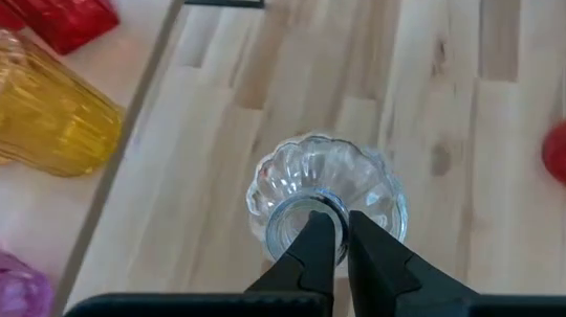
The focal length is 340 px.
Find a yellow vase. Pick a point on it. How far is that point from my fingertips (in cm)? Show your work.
Where the fingertips would meet: pixel (343, 228), depth ~ 11.0 cm
Yellow vase: pixel (48, 121), depth ~ 17.5 cm
Ahead = object depth - fingertip depth = 17.5 - 11.0 = 6.5 cm
Right of the fingertips ~ -14.7 cm
Down from the fingertips ~ -4.3 cm
Straight-line distance = sqrt(ahead**2 + right**2 + down**2) = sqrt(6.5**2 + (-14.7)**2 + (-4.3)**2) = 16.6 cm
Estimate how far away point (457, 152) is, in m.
0.342
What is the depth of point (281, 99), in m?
0.387
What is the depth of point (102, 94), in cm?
22.6
